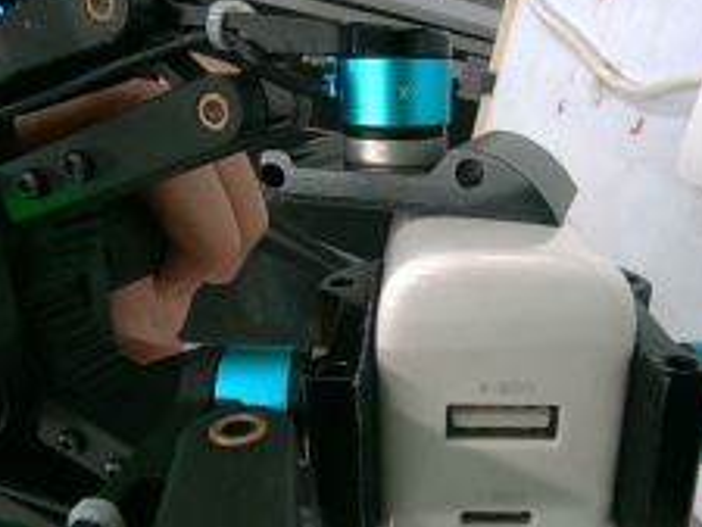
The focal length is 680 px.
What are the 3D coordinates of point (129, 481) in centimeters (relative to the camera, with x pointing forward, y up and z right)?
(7.2, -2.3, -2.3)

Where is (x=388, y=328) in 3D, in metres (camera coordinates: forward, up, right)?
(0.078, -0.008, 0.004)

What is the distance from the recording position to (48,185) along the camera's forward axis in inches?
4.41

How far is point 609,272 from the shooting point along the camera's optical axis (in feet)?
0.247

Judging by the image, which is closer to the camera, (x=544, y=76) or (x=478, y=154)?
(x=478, y=154)

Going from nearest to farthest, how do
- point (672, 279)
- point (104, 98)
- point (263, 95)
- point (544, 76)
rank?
point (263, 95)
point (104, 98)
point (672, 279)
point (544, 76)

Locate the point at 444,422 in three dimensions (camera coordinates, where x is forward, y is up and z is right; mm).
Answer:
(79, -19, 11)

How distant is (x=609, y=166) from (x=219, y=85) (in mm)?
330

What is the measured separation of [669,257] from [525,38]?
268mm

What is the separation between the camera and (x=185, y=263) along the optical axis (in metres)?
0.169

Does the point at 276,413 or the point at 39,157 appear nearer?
the point at 276,413

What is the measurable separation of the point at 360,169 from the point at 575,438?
0.144 feet

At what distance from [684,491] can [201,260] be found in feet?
0.403

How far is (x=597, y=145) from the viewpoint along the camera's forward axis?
397mm

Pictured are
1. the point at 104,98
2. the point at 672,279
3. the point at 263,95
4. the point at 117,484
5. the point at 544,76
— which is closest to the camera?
the point at 117,484

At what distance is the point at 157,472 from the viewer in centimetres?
7.4

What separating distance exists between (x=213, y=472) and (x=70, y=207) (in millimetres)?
66

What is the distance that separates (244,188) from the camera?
17.6cm

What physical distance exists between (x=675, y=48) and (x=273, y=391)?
0.330 meters

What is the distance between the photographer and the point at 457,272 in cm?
7.5

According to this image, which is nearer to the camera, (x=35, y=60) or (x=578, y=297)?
(x=578, y=297)

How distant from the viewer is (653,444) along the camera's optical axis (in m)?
0.074

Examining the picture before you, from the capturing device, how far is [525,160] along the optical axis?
0.094 metres
